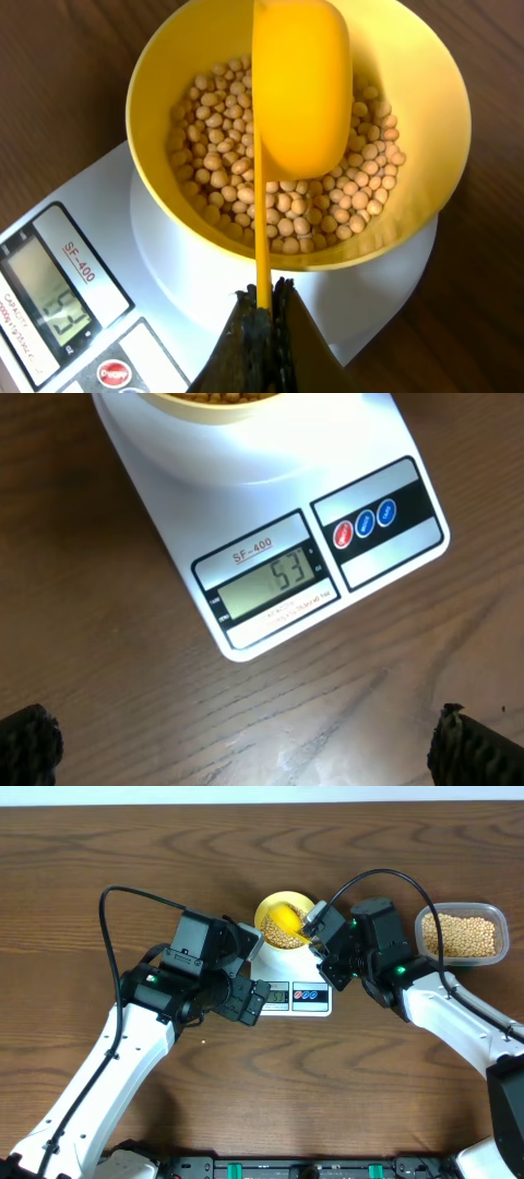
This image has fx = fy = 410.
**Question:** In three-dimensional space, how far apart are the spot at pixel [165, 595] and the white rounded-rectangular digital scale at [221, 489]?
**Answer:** 68 millimetres

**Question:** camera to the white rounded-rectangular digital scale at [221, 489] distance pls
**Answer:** 217 millimetres

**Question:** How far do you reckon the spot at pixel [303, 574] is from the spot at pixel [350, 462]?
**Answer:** 67 millimetres

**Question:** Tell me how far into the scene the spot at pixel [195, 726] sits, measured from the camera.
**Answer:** 234 millimetres

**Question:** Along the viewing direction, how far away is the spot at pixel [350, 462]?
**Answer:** 230 millimetres

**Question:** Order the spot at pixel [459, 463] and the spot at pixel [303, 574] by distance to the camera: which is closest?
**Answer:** the spot at pixel [303, 574]

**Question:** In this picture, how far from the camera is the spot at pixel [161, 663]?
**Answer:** 233 millimetres

